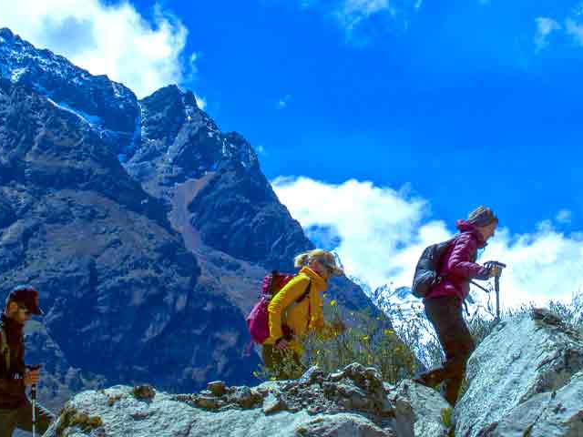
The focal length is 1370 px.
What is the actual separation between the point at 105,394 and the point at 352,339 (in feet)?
8.84

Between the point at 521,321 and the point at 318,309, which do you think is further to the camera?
the point at 318,309

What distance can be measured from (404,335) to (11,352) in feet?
11.1

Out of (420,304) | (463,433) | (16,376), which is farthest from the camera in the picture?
(420,304)

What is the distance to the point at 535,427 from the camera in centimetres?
565

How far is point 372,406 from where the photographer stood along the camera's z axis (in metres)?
6.28

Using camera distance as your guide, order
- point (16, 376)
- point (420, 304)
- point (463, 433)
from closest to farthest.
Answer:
point (463, 433) → point (16, 376) → point (420, 304)

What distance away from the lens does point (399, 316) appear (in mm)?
10605

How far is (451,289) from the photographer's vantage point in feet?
25.9

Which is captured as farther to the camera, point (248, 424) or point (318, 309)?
point (318, 309)

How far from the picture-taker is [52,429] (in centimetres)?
675

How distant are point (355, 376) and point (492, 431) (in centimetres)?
77

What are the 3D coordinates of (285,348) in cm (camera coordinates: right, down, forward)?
(-4, 83, 879)

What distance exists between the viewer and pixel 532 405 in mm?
5828

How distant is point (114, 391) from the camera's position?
6.83 metres

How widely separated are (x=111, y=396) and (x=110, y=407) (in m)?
0.12

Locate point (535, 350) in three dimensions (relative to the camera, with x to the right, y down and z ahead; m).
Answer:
(1.12, 0.61, 6.26)

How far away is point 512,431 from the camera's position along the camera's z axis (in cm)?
573

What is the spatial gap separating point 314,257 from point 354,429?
10.8 ft

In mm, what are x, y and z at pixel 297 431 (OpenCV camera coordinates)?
(26, 898, 5752)

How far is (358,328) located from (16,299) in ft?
8.41

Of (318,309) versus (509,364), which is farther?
(318,309)

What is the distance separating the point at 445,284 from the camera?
7.91 meters
